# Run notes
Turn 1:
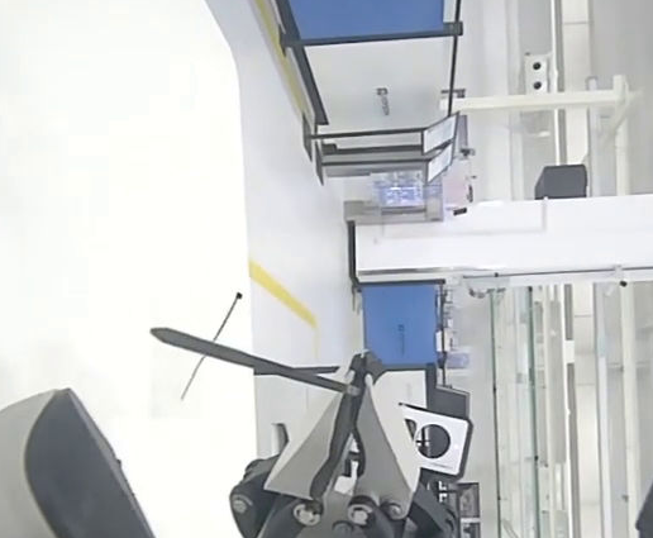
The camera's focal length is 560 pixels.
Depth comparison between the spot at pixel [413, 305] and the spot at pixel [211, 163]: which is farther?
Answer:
the spot at pixel [413, 305]
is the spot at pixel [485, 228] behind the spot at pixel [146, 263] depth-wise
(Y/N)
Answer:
Y
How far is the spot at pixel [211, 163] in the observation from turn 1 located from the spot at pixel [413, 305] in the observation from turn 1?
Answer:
3.55 meters
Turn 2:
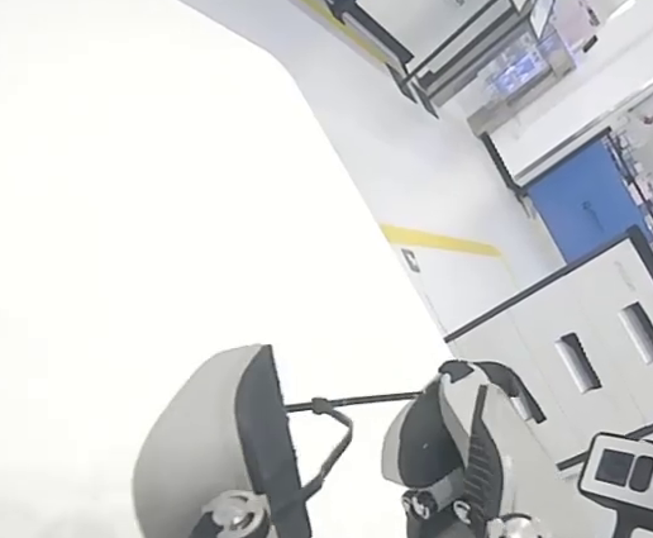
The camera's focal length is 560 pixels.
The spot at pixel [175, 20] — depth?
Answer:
0.51 meters
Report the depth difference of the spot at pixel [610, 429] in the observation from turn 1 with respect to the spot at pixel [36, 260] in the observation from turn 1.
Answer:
3.78 meters
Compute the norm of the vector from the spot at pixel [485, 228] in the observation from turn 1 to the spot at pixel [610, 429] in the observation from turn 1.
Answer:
2.23 meters
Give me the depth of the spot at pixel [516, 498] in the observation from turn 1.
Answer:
4.45 meters
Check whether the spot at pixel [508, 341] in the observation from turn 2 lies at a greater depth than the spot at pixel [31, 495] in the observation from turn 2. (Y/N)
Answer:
Y
